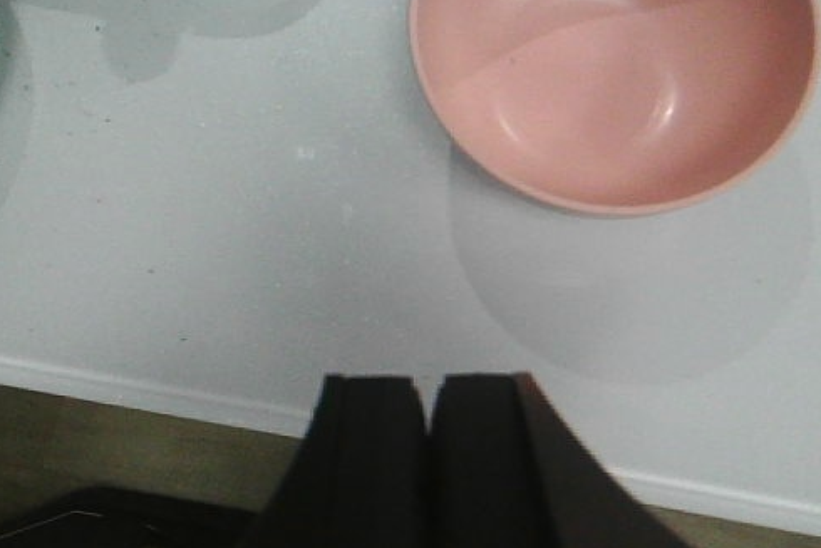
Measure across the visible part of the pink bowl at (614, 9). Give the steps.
True size ≈ 13.4 cm
Edges: (411, 31), (818, 31)
Apparent size = 818 − 411 = 407 px
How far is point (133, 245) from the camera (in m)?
0.32
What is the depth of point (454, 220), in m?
0.32
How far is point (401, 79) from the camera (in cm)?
33.8
